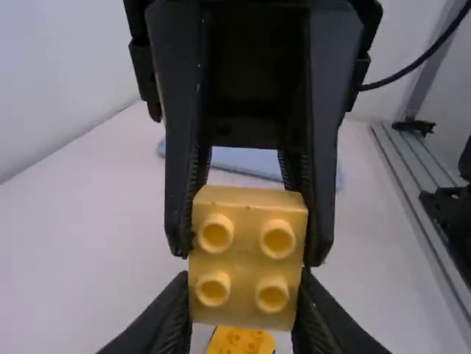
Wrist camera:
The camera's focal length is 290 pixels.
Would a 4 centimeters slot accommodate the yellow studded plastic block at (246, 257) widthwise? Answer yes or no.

Yes

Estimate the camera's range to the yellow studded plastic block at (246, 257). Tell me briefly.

7.7 centimeters from the camera.

